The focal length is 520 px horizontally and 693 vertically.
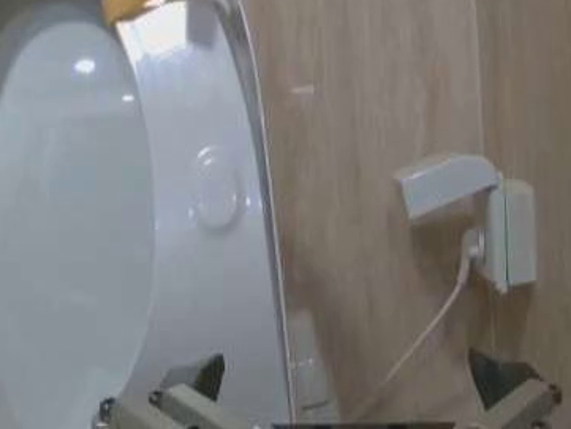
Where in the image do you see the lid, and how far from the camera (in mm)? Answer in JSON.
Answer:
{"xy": [24, 235], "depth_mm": 450}

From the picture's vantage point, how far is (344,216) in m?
0.632

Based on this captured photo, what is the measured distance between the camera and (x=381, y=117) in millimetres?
634

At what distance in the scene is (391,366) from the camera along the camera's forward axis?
2.045ft

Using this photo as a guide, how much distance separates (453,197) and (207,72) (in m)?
0.326

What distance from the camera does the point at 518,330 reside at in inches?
24.17

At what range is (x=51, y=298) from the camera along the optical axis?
1.459 feet

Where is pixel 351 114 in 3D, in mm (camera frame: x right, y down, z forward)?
(85, -93, 635)

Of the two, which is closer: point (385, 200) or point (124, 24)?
point (124, 24)

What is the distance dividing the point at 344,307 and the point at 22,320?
346 millimetres

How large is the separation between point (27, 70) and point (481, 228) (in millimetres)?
492

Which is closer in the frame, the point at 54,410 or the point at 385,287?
the point at 54,410

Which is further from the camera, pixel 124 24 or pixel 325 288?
pixel 325 288

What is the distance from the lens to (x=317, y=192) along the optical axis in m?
0.634

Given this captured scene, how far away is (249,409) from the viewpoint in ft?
1.178

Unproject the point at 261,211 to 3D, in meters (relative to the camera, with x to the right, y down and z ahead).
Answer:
(-0.015, -0.002, 0.363)

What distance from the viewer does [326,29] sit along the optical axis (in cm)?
63.9

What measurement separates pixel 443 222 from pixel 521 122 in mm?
128
